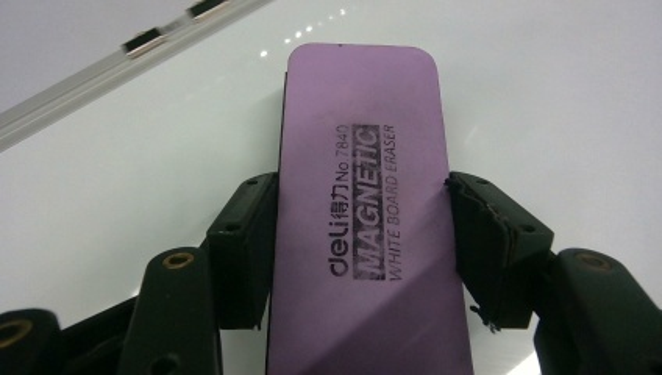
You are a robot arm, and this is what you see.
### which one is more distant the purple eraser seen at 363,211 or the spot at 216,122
spot at 216,122

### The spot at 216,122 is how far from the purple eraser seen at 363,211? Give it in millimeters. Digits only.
86

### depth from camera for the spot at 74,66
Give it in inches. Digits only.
6.6

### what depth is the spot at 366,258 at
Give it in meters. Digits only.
0.081

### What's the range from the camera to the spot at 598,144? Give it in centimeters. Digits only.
13.0

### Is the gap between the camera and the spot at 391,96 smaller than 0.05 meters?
No

